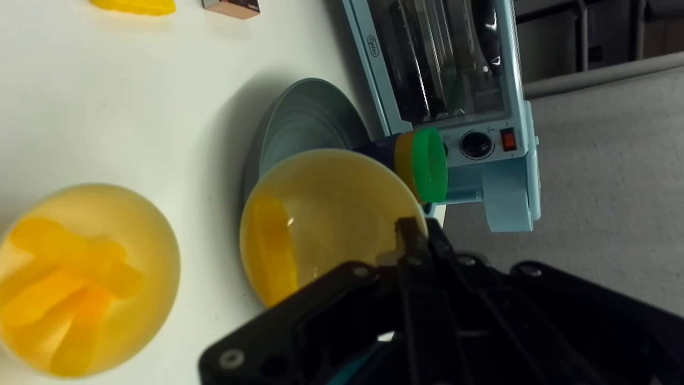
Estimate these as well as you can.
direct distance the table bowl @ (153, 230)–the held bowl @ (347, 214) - 10 cm
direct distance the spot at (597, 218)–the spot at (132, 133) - 144 cm
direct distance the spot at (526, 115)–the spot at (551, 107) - 137 cm
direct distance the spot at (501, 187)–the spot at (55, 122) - 50 cm
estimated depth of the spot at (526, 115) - 49 cm
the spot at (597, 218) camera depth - 129 cm
